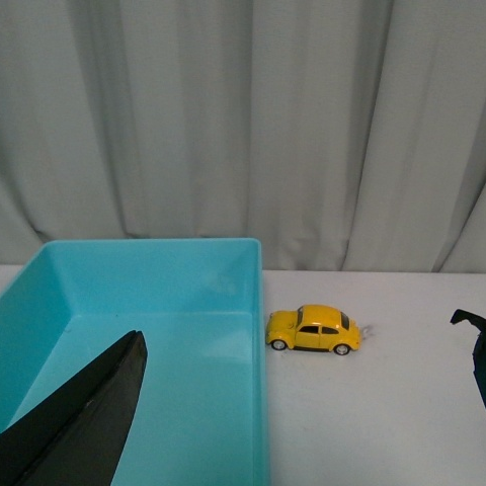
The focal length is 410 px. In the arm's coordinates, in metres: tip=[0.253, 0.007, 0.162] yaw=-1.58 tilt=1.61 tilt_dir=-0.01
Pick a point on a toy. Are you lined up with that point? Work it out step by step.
Toy: at (312, 328)
Where the gripper would land if lowered straight down: below the picture
Gap right in the picture ≈ 0.047 m
Gap up in the picture ≈ 0.263 m
Picture right, in the arm's axes = (cos(yaw), sin(yaw)) = (cos(-1.58), sin(-1.58)) = (-0.009, -1.000)
Picture up, in the arm's axes = (-sin(yaw), cos(yaw)) = (1.000, -0.009)
Move = gap right × picture right + gap up × picture up = 0.047 × (-0.009, -1.000) + 0.263 × (1.000, -0.009) = (0.263, -0.049) m
New position = tip + move = (0.253, 0.007) + (0.263, -0.049) = (0.516, -0.042) m
Distance to move = √(0.263² + (-0.049)²) = 0.268 m
Lined up (within 0.02 m)? 0.268 ≥ 0.02, so no
